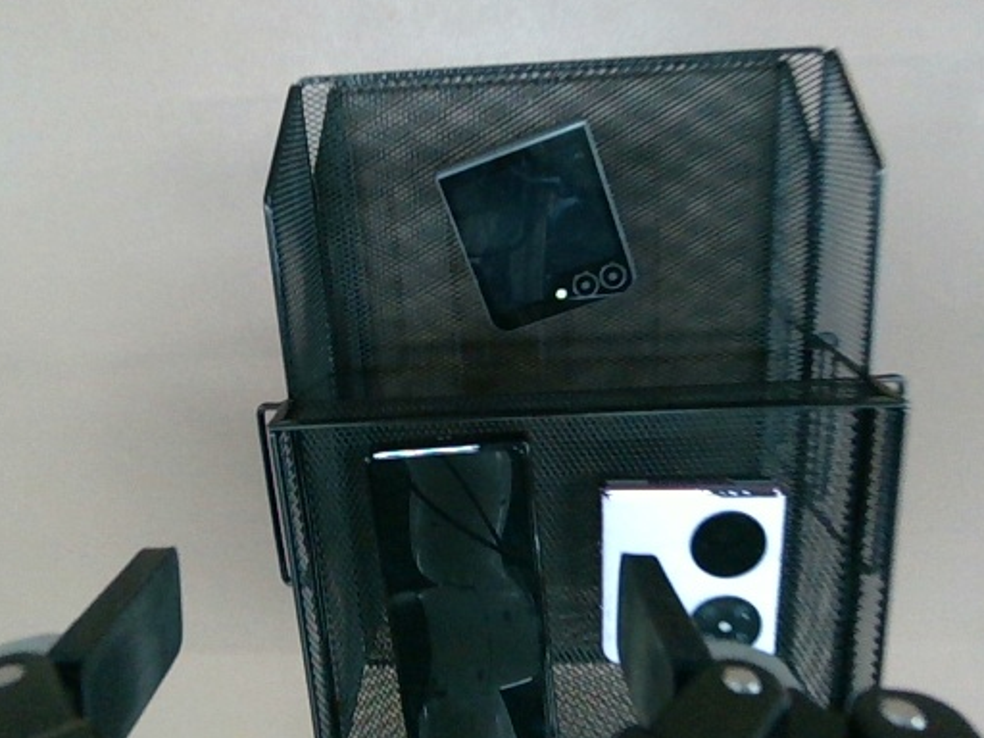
the small black flip phone near x=535, y=223 breadth - 7.2 cm
distance the lavender flip phone near x=694, y=560 to the long black phone near x=454, y=592 - 10.4 cm
